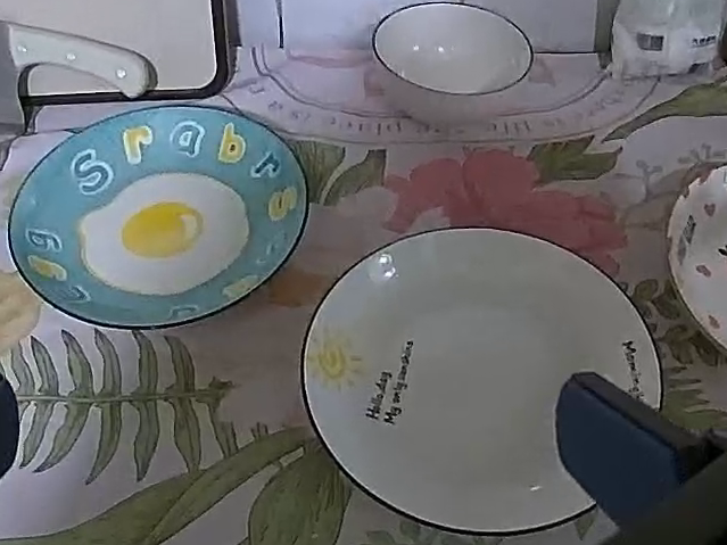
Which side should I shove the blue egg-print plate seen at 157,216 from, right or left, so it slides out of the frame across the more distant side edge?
Left.
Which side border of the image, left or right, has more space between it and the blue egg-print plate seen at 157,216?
Right.
